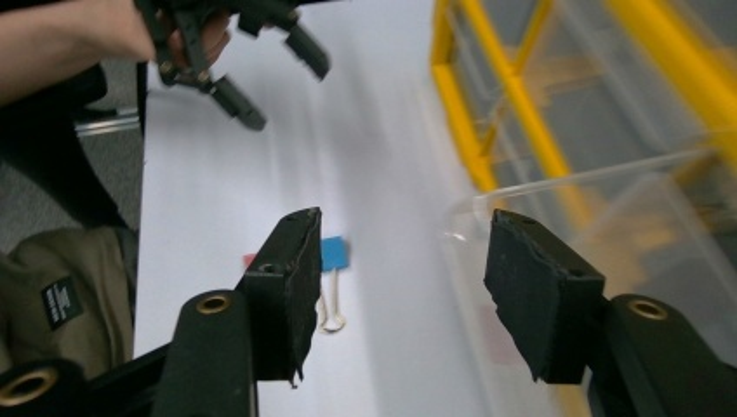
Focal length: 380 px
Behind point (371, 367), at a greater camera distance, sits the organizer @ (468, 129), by 73 mm.
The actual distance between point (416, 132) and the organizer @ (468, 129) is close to 55 mm.
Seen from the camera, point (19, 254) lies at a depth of 406 mm.
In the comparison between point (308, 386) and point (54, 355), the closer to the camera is point (308, 386).
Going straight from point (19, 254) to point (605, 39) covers 553 mm.
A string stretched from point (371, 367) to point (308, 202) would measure 154 mm.
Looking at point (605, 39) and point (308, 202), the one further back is point (308, 202).
